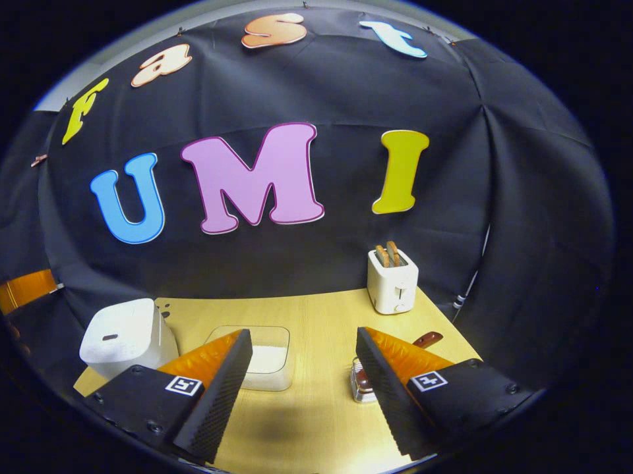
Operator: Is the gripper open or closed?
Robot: Open
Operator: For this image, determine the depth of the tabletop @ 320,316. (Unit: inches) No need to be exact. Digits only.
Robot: 25
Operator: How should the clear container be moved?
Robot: Keep it level to avoid spilling
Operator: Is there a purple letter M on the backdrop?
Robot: Yes
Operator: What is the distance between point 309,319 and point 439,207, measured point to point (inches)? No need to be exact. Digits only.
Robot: 24
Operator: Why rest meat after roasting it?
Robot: So it keeps its juices
